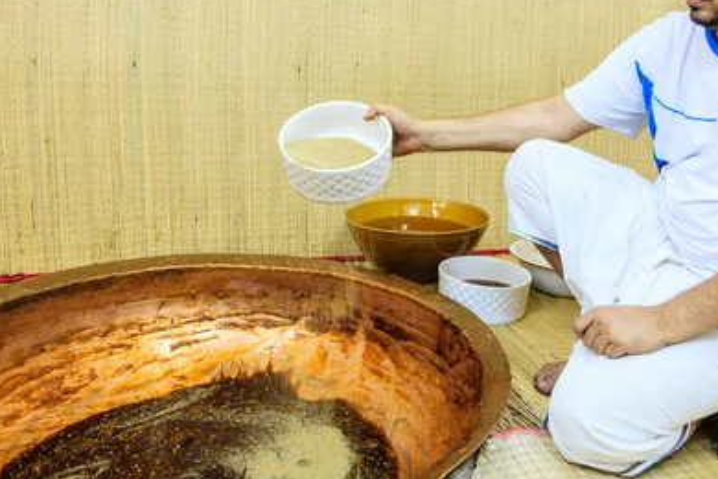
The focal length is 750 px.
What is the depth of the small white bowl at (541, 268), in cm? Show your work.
Edges: (515, 239), (563, 298)
True span ≈ 22.9 cm
Span in the image = sqrt((563 - 515)^2 + (298 - 239)^2) = 76 px
Depth = focal length * true span / span in the image = 750 * 22.9 / 76 = 226.0 cm
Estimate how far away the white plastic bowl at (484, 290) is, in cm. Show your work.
Edges: (437, 289), (530, 289)
True span ≈ 25.2 cm
Span in the image = 530 - 437 = 93 px
Depth = focal length * true span / span in the image = 750 * 25.2 / 93 = 203.2 cm
